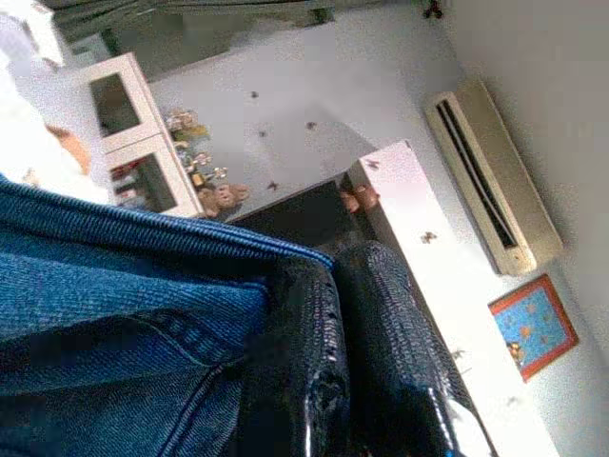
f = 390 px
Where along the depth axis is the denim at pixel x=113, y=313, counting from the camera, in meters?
0.084m
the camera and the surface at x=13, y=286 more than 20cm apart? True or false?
false
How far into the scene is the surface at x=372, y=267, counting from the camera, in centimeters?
7.7cm
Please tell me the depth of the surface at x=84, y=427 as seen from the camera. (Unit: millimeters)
100mm
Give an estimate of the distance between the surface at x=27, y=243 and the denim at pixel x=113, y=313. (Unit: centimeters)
2.8cm
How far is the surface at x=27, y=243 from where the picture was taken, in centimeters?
8.9cm
